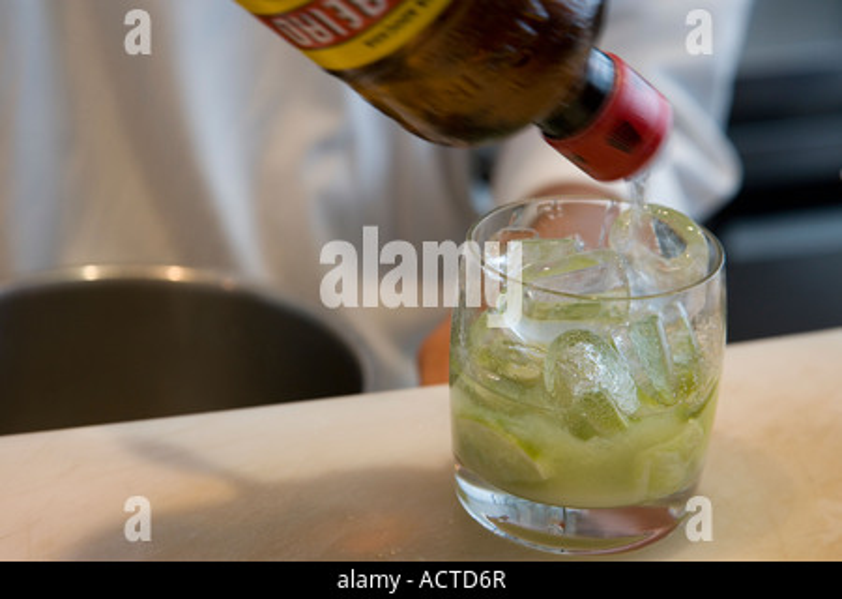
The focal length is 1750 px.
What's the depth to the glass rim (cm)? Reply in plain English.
It's roughly 52.5cm from the lens.
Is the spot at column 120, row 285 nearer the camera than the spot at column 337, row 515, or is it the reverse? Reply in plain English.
Going with the spot at column 337, row 515.
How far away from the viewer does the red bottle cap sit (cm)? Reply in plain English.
It's 51.0cm away.
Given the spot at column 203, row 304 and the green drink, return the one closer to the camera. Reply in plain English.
The green drink.
